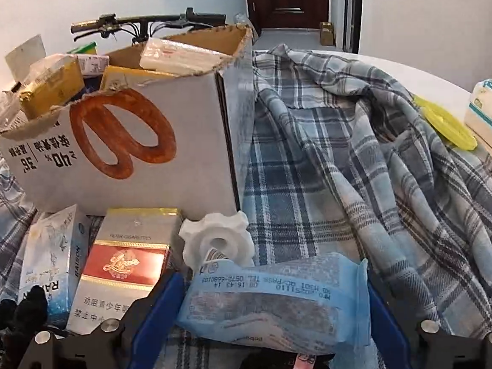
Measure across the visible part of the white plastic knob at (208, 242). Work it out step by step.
True span ~ 3.5 cm
Opposite edges: (184, 245), (251, 237)
Apparent span = sqrt((251 - 184)**2 + (245 - 237)**2) = 67 px
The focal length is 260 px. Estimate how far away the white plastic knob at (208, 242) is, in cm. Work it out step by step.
Distance from the camera = focal length * true span / apparent span = 260 * 3.5 / 67 = 13.6 cm
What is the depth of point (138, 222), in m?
0.15
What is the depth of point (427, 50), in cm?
109.0
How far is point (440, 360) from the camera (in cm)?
5.1
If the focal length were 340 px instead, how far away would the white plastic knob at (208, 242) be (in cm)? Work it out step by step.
Distance from the camera = focal length * true span / apparent span = 340 * 3.5 / 67 = 17.8 cm
